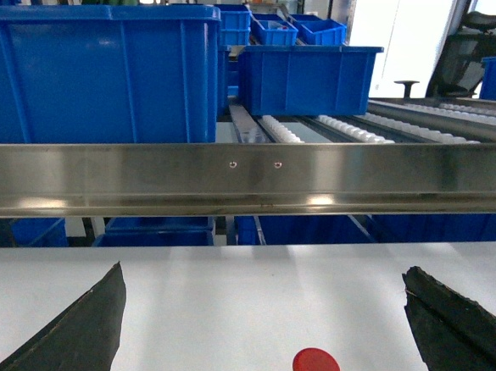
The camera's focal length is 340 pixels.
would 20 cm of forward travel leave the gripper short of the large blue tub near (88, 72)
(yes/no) yes
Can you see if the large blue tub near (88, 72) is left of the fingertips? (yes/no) yes
